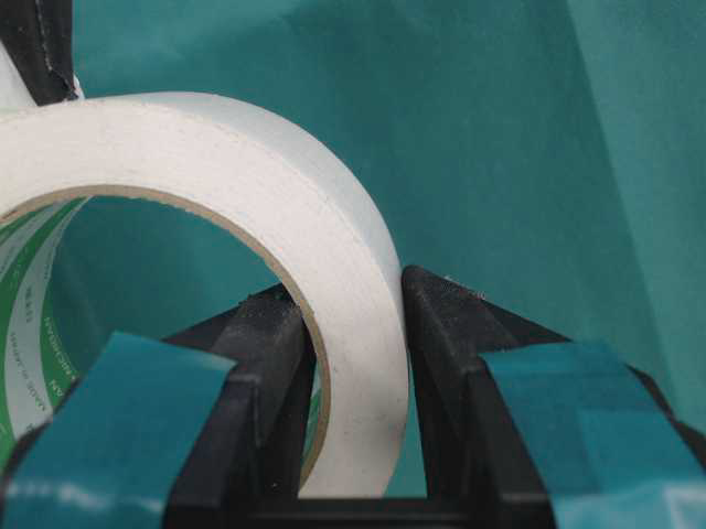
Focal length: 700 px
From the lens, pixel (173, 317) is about 0.343 metres away.
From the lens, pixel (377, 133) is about 0.318 metres away.
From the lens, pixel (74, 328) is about 0.351 metres away.
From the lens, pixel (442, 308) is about 0.120 metres away.
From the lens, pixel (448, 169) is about 0.316 metres away.
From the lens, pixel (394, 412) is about 0.134 metres away.
